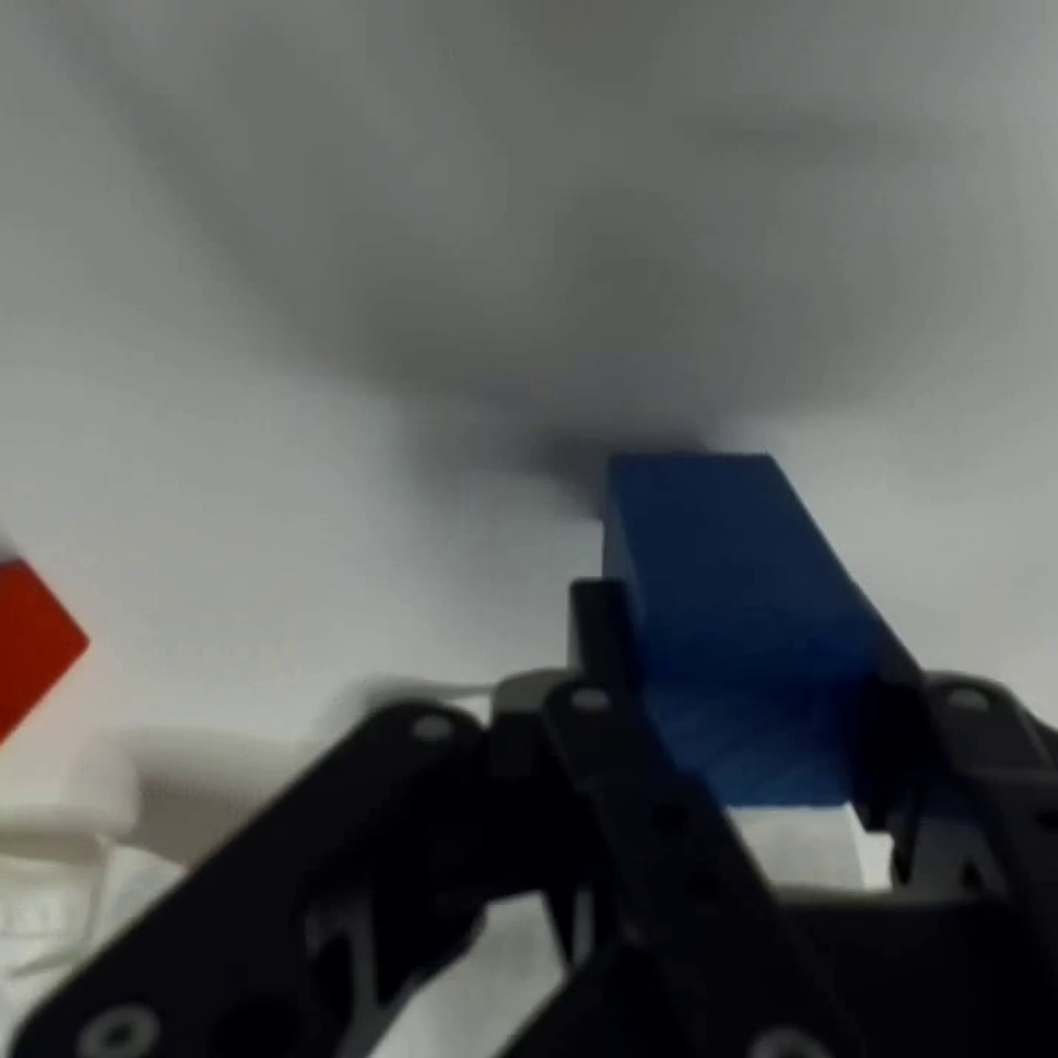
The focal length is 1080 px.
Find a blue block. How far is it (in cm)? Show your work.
Position in the image: (758, 626)
Opposite edges: (633, 631), (881, 627)
Span in pixels = √((881 - 633)² + (631 - 627)²) = 248 px
Real span ≈ 3.3 cm
Distance from the camera = focal length × real span / span in pixels = 1080 × 3.3 / 248 = 14.4 cm
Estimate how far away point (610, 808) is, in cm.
9.9
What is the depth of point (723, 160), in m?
0.182
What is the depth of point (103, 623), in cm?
23.0
